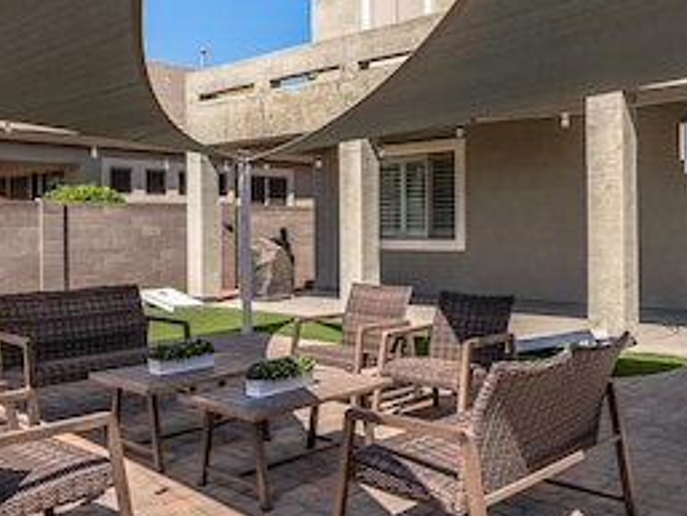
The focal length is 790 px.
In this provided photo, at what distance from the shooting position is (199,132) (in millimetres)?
13620

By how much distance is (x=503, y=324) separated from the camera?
5753 mm

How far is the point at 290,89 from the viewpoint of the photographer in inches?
469

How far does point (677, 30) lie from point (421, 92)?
1870 mm

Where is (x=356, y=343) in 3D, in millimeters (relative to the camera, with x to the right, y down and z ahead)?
(86, 650, 6046)

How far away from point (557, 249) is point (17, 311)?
8.95 m

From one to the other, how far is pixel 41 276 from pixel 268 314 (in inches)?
166

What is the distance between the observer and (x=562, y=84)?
21.1 feet

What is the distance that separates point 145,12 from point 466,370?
9.39 feet

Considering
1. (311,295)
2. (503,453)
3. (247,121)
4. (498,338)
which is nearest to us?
(503,453)

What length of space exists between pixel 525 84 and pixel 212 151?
3.57 metres

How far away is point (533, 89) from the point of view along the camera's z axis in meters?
6.53

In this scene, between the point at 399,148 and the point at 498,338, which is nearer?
the point at 498,338

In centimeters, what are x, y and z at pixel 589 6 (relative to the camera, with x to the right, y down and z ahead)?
(136, -141, 446)

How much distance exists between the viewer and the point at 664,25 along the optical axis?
4841 millimetres

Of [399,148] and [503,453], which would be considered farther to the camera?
[399,148]

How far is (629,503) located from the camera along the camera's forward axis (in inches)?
150

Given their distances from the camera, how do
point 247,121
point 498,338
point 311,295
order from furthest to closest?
point 311,295 → point 247,121 → point 498,338

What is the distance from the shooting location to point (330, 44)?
448 inches

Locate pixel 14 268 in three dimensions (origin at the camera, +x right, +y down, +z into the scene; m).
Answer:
(-5.52, 0.17, 12.82)

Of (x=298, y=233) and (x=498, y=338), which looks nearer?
(x=498, y=338)

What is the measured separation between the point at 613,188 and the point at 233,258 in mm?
8143

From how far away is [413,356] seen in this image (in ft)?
20.5
